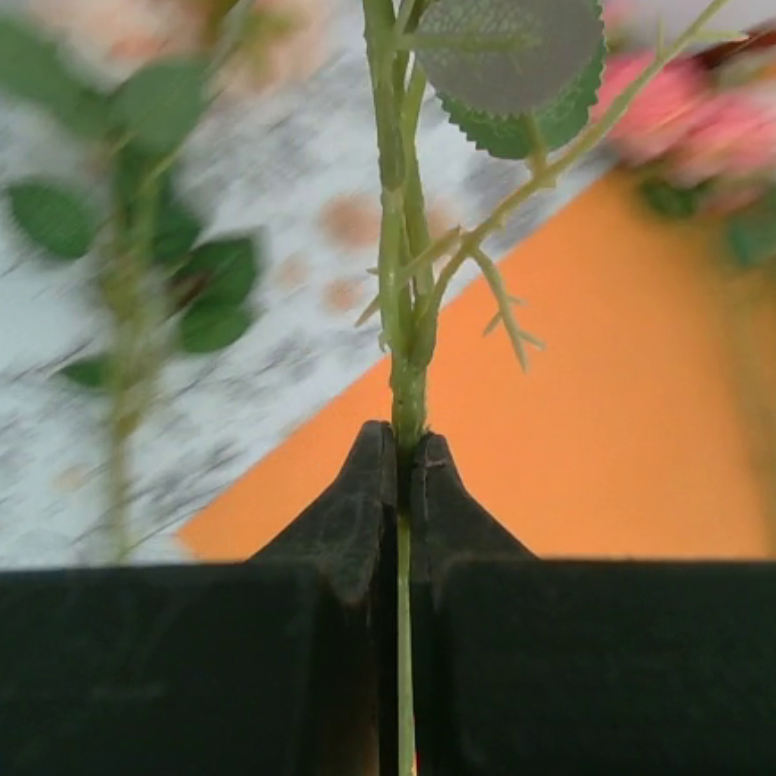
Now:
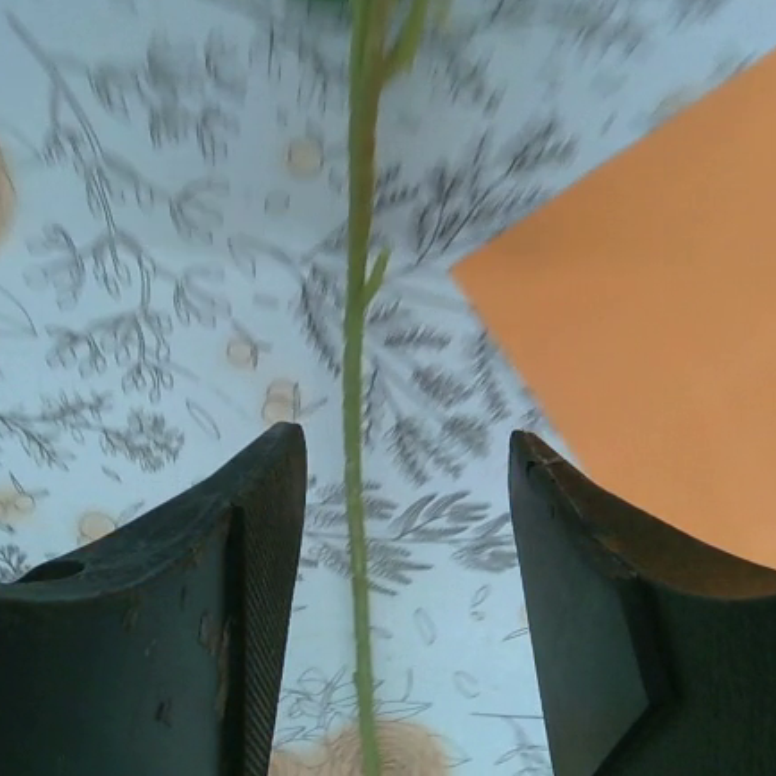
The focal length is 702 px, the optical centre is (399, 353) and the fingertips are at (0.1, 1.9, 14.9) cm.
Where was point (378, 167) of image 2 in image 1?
[128, 476]
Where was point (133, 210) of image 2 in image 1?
out of view
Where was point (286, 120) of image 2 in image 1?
[64, 455]
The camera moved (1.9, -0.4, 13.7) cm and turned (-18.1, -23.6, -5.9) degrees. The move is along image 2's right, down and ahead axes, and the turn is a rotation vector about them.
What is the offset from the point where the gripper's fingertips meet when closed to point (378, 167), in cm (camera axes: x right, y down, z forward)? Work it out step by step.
In image 1: (128, 476)
Lens distortion: small
Corrected for the turn = (128, 476) rotated by (18.1, 23.6, 5.9) degrees = (432, 237)
Parallax in y = 237 − 167 = 70 px
Pixels from centre = 237 − 353 = -116 px
Depth = (focal length × move down − pixels from centre × move ahead) ÷ parallax = (702 × (-0.4) − (-116) × 13.7) ÷ 70 = (-280.8 − (-1589.2)) ÷ 70 = 1308.4 ÷ 70 = 18.7 cm
Right of the camera = (x − centre x) × depth ÷ focal length = (378 − 399) × 18.7 ÷ 702 = -0.6 cm
Down from the camera = (y − centre y) × depth ÷ focal length = (167 − 353) × 18.7 ÷ 702 = -5.0 cm
From the fingertips = (right, down, depth) − fingertips = (-0.6, -5.0, 18.7) − (0.1, 1.9, 14.9) = (-0.7, -6.9, 3.8) cm
Would the fingertips close on that exact spot? no
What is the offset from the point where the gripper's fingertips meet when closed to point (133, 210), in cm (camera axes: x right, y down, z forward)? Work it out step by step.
In image 1: out of view, so can't triangulate
Estimated depth ≈ 18.5 cm
Right of the camera = (x − centre x) × depth ÷ focal length = (133 − 399) × 18.5 ÷ 702 = -7.0 cm
Down from the camera = (y − centre y) × depth ÷ focal length = (210 − 353) × 18.5 ÷ 702 = -3.8 cm
From the fingertips = (right, down, depth) − fingertips = (-7.0, -3.8, 18.5) − (0.1, 1.9, 14.9) = (-7.1, -5.7, 3.6) cm
Would the fingertips close on that exact spot? no
